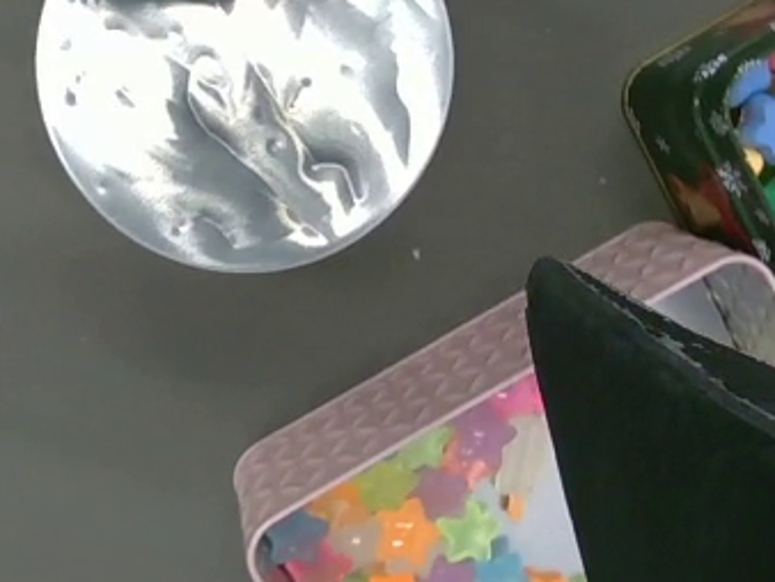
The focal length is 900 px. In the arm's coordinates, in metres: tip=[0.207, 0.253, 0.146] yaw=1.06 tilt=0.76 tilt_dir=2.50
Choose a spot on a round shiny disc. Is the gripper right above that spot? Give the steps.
Round shiny disc: at (246, 99)
Going straight down, the gripper lands at: (236, 246)
Error right in the image ≈ 0.002 m
Error up in the image ≈ 0.031 m
Image right, in the arm's axes = (cos(yaw), sin(yaw)) = (cos(1.06), sin(1.06)) = (0.489, 0.872)
Image up, in the arm's axes = (-sin(yaw), cos(yaw)) = (-0.872, 0.489)
Move = error right × image right + error up × image up = 0.002 × (0.489, 0.872) + 0.031 × (-0.872, 0.489) = (-0.026, 0.017) m
New position = tip + move = (0.207, 0.253) + (-0.026, 0.017) = (0.181, 0.270) m
Length of the move = √((-0.026)² + 0.017²) = 0.031 m
Lined up (within 0.02 m)? 0.031 ≥ 0.02, so no
